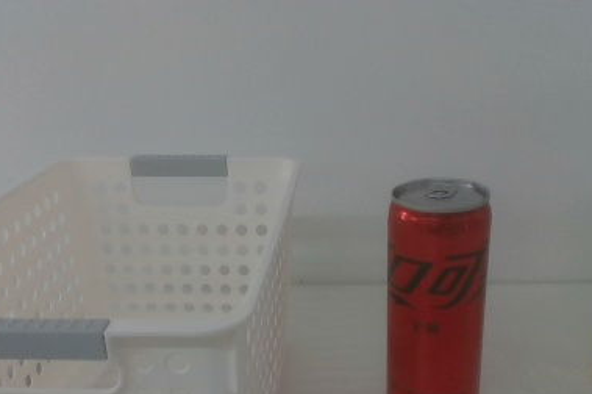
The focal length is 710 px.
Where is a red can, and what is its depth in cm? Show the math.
Pixel: (441, 210)
Endpoints: (388, 304), (484, 306)
Apparent size = √((484 - 388)² + (306 - 304)²) = 96 px
Physical size ≈ 5.2 cm
Depth = focal length × physical size / apparent size = 710 × 5.2 / 96 = 38.5 cm
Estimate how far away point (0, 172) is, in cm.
62.1
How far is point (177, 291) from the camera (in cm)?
55.2
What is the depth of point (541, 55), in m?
0.560
